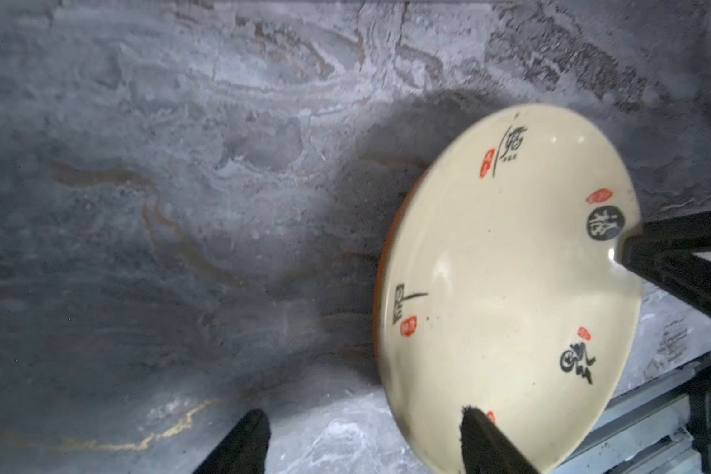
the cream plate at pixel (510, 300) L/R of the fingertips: Right
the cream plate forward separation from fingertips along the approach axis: 73 millimeters
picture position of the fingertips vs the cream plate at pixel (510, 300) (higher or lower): Lower
